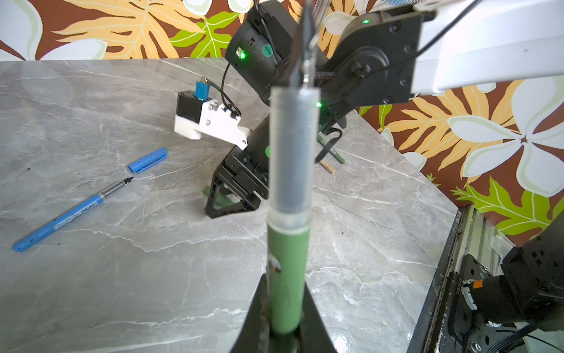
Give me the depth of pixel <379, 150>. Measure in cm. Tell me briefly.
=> From the lens, pixel <379, 150> is about 57.6 centimeters away.
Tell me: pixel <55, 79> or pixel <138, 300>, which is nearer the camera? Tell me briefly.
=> Comparing pixel <55, 79> and pixel <138, 300>, the smaller distance from the camera belongs to pixel <138, 300>.
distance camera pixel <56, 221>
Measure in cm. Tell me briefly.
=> The depth of pixel <56, 221> is 22.2 centimeters.
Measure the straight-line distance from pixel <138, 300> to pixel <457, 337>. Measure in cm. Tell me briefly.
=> Measured point to point, pixel <138, 300> and pixel <457, 337> are 46.5 centimeters apart.
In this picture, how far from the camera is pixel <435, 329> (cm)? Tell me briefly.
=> The estimated depth of pixel <435, 329> from the camera is 32.0 centimeters.
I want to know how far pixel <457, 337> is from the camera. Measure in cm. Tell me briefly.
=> From the lens, pixel <457, 337> is about 31.6 centimeters away.
